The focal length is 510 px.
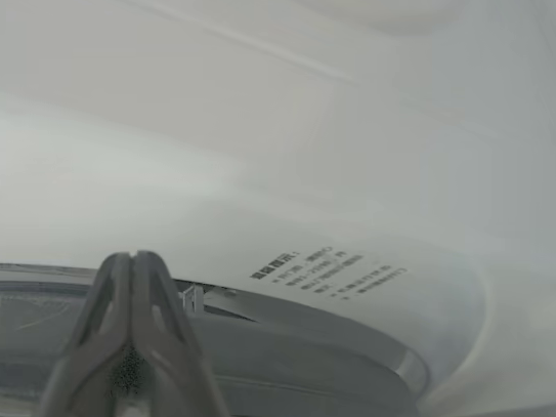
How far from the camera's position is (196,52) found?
17.1cm

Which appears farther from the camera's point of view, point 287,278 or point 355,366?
point 355,366

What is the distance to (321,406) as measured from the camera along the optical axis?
20.7 cm

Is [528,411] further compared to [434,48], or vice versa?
[528,411]

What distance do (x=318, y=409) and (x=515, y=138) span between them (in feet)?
0.533

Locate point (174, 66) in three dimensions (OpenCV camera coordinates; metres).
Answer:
(-0.033, -0.046, 0.162)

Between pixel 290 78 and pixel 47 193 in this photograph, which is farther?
pixel 290 78

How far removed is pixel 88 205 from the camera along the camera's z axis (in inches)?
5.87

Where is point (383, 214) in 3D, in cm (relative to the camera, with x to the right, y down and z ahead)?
(3.5, 0.2, 19.2)

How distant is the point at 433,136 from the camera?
0.780 ft

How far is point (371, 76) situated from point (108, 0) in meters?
0.120

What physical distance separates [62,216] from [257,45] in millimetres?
98

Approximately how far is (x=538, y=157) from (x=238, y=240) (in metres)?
0.175

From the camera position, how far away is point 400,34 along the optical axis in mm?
264

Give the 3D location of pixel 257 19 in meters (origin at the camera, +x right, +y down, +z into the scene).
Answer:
(-0.008, -0.074, 0.203)

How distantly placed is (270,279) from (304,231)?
0.028m

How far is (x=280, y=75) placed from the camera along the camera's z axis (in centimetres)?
19.5

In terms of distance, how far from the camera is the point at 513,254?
0.231 meters

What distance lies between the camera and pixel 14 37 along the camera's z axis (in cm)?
12.6

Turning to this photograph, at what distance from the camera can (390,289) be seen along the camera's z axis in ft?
0.739

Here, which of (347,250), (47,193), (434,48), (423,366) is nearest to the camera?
(47,193)

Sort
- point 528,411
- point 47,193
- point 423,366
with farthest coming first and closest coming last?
point 528,411
point 423,366
point 47,193

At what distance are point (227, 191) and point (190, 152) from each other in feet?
0.055
